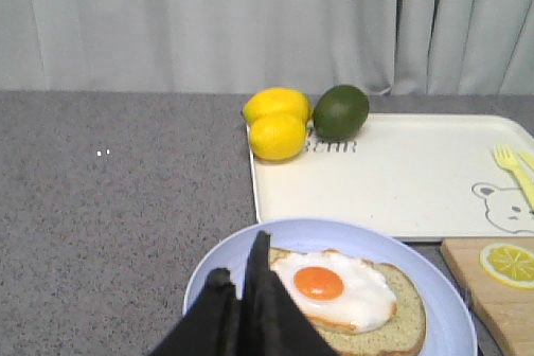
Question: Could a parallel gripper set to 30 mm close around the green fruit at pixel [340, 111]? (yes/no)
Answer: no

